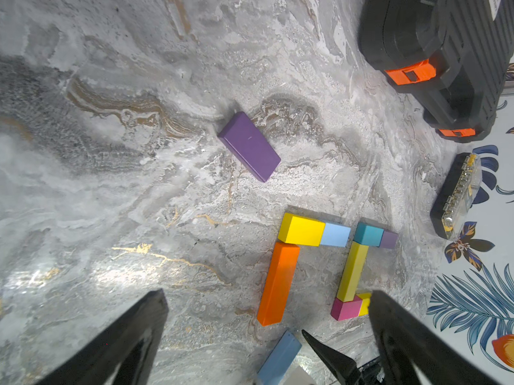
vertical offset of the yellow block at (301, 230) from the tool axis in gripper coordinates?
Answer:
Down by 71mm.
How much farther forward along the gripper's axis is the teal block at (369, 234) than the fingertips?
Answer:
209mm.
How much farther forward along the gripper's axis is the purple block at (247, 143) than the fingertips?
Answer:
123mm.
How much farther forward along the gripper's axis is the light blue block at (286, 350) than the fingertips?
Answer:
96mm.
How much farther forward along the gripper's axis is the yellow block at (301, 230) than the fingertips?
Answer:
137mm.
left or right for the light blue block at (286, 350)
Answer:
Right.
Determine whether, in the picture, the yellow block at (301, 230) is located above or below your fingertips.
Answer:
Above.
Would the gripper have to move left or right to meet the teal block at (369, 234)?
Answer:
Right.
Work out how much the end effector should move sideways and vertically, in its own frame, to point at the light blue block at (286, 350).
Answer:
Right by 25mm, then down by 222mm.
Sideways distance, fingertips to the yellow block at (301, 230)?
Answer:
Right by 39mm.
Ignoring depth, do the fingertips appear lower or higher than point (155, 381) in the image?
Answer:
Higher.
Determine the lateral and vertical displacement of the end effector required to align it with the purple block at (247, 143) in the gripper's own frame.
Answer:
Left by 18mm, then up by 31mm.
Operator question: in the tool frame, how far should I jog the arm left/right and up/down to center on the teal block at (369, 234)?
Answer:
Right by 163mm, then down by 136mm.
